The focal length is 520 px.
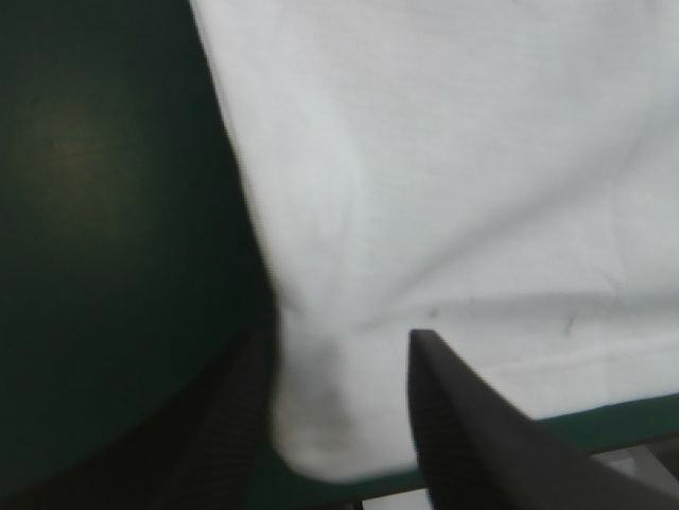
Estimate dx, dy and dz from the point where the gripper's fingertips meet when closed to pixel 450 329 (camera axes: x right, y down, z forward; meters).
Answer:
(0.034, 0.000, 0.044)

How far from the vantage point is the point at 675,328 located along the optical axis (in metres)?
0.173

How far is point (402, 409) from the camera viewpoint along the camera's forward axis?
164mm

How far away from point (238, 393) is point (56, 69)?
100 millimetres

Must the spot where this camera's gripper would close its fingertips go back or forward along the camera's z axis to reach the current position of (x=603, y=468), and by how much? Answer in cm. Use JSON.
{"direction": "back", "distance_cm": 5.2}

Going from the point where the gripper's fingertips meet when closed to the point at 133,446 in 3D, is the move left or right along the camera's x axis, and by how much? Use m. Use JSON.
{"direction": "left", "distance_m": 0.029}

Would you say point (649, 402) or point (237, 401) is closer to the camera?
point (237, 401)

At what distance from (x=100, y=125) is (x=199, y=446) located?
0.100m

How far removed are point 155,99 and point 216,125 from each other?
1.7 cm

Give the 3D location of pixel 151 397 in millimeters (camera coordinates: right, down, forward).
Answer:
(-57, 52, 163)

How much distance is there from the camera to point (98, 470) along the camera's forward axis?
0.067 metres

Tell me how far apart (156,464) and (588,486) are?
53 millimetres

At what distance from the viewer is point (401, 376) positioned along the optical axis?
16.2cm

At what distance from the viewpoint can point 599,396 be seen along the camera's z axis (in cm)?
17.9

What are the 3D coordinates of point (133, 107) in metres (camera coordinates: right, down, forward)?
(-0.054, -0.032, 0.141)

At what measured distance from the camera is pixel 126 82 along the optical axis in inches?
5.48

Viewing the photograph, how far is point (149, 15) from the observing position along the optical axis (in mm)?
136

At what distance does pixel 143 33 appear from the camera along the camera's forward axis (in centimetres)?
13.6

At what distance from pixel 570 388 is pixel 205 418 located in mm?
140

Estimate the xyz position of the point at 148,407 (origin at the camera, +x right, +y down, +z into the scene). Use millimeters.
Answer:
(-58, 55, 164)

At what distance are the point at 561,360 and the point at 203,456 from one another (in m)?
0.139

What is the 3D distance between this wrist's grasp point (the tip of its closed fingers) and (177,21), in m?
0.096

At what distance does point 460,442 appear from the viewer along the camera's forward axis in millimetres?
80

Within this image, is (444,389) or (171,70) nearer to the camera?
(444,389)
